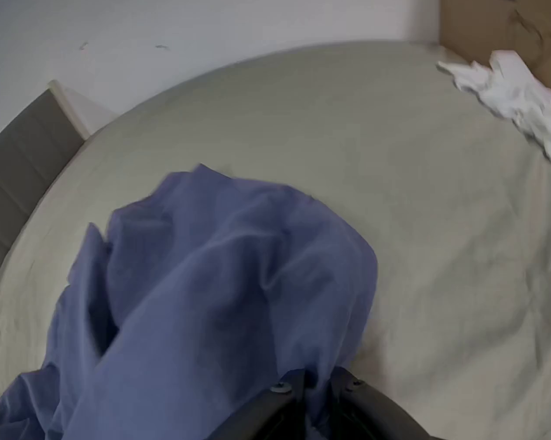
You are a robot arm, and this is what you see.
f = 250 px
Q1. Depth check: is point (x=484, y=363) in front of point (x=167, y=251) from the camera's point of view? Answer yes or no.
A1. yes

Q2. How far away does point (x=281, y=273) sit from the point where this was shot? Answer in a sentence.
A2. The camera is separated from point (x=281, y=273) by 14.6 cm.

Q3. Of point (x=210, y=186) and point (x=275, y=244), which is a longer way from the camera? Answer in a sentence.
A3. From the camera's viewpoint, the farther of point (x=210, y=186) and point (x=275, y=244) is point (x=210, y=186).

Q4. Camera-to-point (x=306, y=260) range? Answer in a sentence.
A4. Relative to the camera, point (x=306, y=260) sits at a depth of 14.0 cm.

